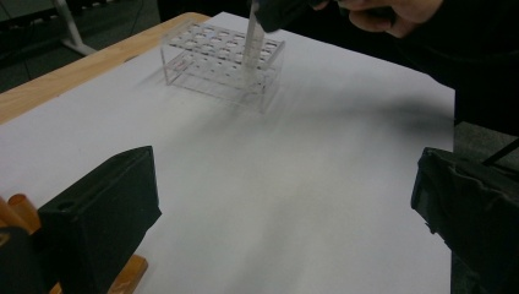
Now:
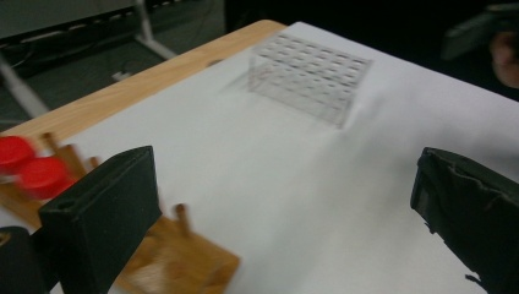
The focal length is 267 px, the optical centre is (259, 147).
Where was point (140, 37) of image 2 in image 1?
[68, 41]
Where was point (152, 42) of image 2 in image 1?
[83, 46]
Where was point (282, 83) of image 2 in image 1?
[198, 73]
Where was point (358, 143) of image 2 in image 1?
[279, 126]
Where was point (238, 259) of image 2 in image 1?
[144, 260]
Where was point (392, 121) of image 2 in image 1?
[313, 102]
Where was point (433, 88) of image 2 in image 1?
[353, 67]
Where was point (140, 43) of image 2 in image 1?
[70, 48]
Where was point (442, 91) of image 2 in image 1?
[360, 69]
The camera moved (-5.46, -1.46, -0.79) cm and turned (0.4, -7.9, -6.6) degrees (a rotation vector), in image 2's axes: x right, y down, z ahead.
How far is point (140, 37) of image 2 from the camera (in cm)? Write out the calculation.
Same point in image 1: (68, 41)
Lens distortion: small
With the camera's turn undone = (68, 41) rotated by (-0.4, 7.9, 6.6) degrees = (131, 34)
Parallax in x = 131 − 140 = -9 px, too small to triangulate
Depth ≈ 175.1 cm
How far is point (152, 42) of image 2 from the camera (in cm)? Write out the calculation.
Same point in image 1: (83, 46)
Lens distortion: small
With the camera's turn undone = (83, 46) rotated by (-0.4, 7.9, 6.6) degrees = (143, 39)
Parallax in x = 143 − 152 = -9 px, too small to triangulate
Depth ≈ 170.1 cm
